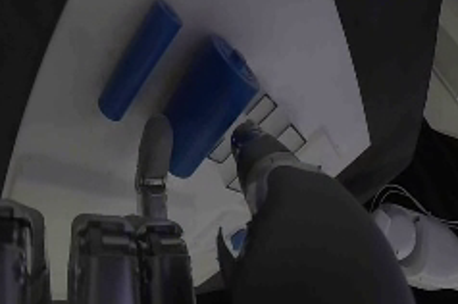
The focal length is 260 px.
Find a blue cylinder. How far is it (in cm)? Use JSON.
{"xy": [218, 85], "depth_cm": 11.6}
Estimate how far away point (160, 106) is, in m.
0.147
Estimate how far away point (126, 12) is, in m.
0.101
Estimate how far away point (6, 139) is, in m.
0.120
